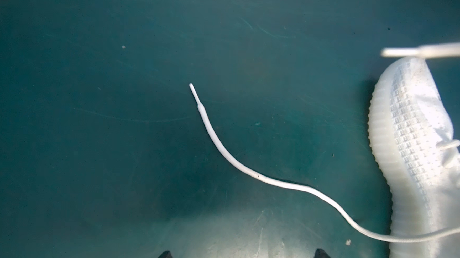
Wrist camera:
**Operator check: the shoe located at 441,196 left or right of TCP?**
right

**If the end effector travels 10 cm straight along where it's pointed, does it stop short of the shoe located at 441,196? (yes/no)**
no

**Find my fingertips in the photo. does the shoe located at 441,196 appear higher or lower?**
higher

